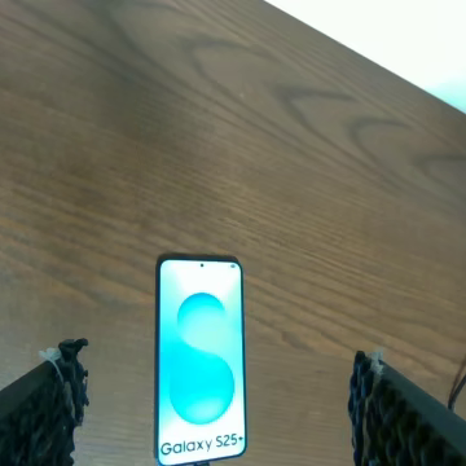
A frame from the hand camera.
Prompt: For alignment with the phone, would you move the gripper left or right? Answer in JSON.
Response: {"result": "left"}

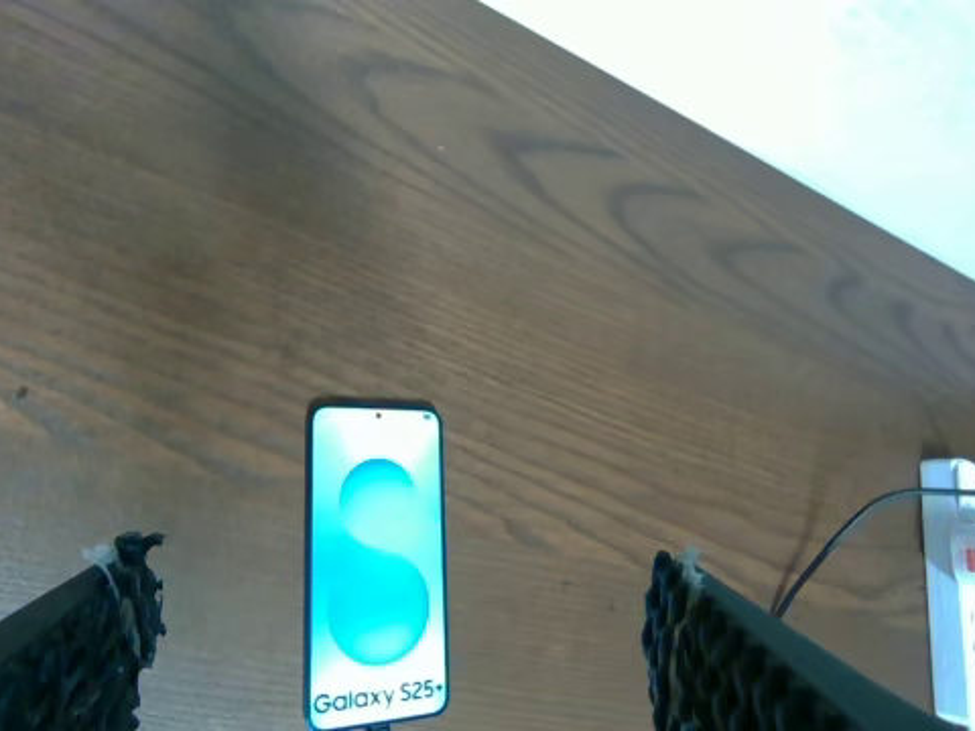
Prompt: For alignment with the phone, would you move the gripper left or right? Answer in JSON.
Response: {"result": "left"}

